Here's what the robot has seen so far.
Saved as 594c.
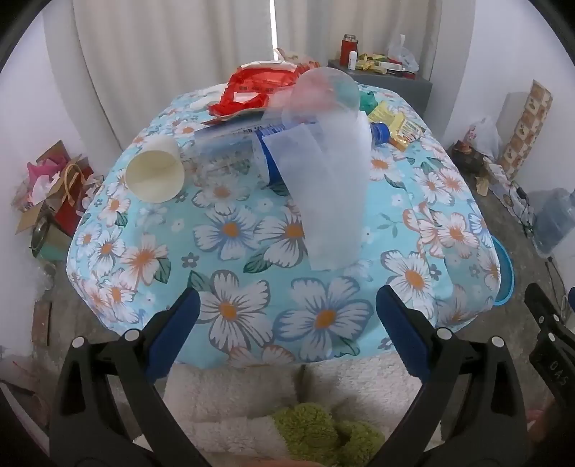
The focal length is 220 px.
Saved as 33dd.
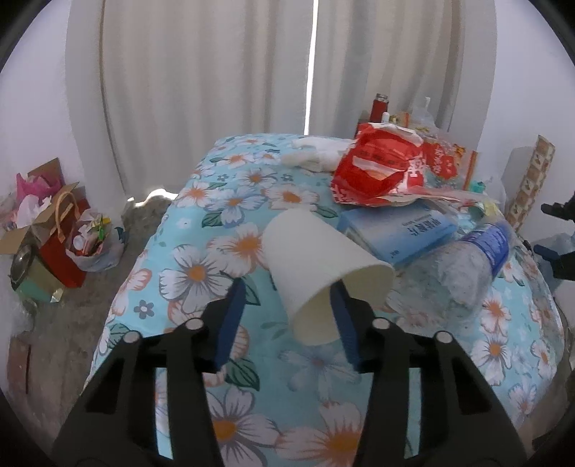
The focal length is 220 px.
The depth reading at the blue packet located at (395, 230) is 19.0 cm.
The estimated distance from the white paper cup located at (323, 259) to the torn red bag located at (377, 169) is 21.1 cm.
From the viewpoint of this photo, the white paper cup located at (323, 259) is 11.7 cm away.
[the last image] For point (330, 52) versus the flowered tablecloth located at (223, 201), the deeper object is point (330, 52).
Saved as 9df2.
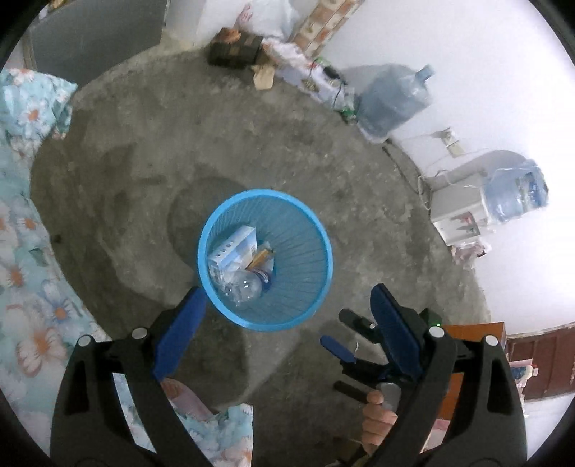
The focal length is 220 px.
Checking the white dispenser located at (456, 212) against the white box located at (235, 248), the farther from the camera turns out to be the white dispenser.
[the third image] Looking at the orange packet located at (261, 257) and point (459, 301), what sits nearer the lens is the orange packet located at (261, 257).
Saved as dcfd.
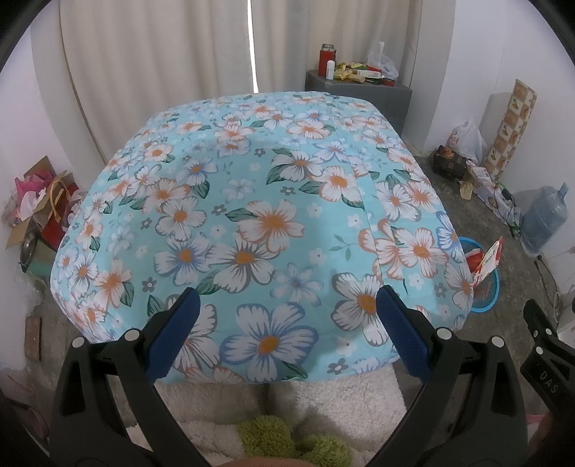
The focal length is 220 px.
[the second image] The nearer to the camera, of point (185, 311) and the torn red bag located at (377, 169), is point (185, 311).
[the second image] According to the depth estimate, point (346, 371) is 12.3 cm from the camera.
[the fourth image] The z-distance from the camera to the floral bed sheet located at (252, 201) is 25.9 cm.
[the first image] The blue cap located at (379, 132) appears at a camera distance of 25.6 cm.
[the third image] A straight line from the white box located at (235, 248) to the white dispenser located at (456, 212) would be 114.7 cm long.
